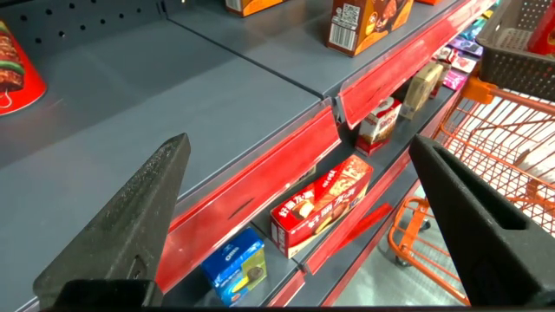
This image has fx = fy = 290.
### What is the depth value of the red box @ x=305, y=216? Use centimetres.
54.7

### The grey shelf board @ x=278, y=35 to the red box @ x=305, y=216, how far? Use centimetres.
32.9

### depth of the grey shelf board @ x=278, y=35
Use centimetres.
34.8

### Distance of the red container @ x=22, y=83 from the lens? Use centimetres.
25.4

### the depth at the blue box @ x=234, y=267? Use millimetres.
457

